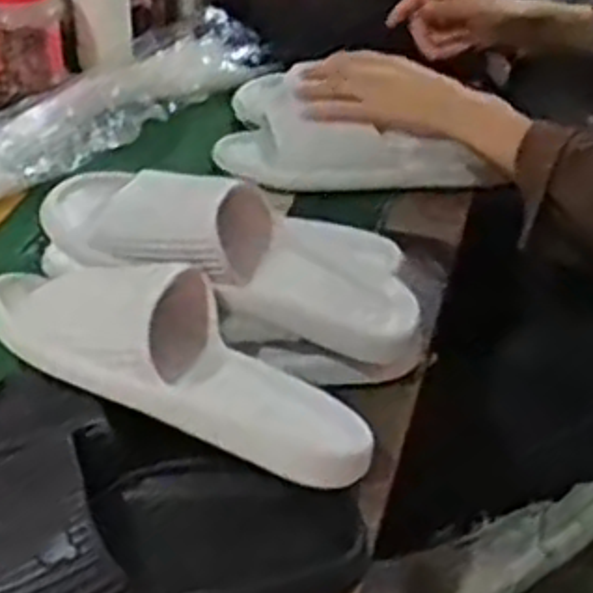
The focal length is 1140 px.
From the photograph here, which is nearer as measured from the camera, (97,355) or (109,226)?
(97,355)

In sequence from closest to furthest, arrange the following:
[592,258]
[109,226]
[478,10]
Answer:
1. [109,226]
2. [592,258]
3. [478,10]

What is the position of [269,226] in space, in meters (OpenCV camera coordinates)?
(-0.020, -0.052, 0.848)

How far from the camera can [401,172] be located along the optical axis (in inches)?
42.00

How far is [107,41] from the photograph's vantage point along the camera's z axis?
4.249 ft

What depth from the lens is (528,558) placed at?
0.847m

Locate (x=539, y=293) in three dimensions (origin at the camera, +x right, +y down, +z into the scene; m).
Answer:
(0.221, -0.003, 1.051)

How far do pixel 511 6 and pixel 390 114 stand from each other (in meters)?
0.223

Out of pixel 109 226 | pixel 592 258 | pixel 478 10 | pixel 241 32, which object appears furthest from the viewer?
pixel 241 32

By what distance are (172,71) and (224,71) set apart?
0.058 m

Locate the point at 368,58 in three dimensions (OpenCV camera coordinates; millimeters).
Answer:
(68, -225, 1072)

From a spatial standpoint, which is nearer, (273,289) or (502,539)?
(273,289)

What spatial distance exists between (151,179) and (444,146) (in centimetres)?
34.5

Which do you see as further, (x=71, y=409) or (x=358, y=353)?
(x=358, y=353)

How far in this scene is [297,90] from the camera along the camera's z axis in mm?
1088

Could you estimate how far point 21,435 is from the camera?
0.694 meters

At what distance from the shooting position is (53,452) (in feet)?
2.070

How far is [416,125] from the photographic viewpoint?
3.373 feet

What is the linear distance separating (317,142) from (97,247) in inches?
14.36

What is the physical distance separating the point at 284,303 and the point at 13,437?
0.205 metres

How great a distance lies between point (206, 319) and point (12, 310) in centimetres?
12.5

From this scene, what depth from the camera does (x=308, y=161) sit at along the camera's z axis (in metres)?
1.104

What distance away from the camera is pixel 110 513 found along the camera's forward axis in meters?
0.683
